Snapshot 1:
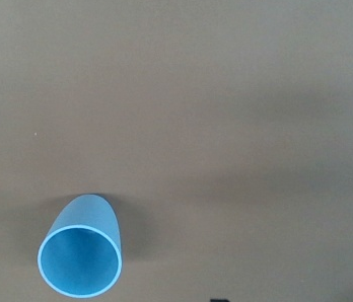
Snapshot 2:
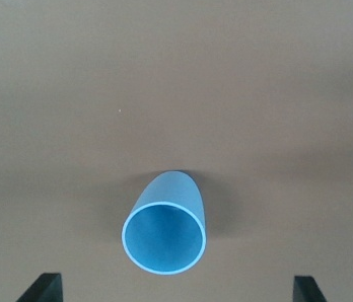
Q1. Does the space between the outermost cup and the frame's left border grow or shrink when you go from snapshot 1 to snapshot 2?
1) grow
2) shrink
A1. 1) grow

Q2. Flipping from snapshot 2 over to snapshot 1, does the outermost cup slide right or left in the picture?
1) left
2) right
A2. 1) left

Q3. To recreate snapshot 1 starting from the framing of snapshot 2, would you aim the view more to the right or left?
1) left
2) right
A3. 2) right

